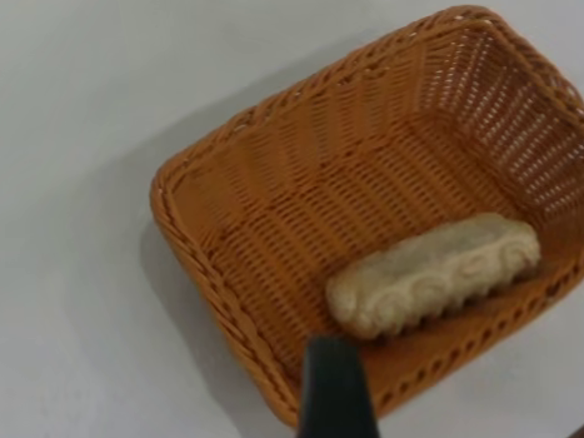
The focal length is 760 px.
[INFO] the bread real-world length: 14.8cm
[INFO] the bread depth (from camera): 49.0cm
[INFO] the bread - width: 5.7cm
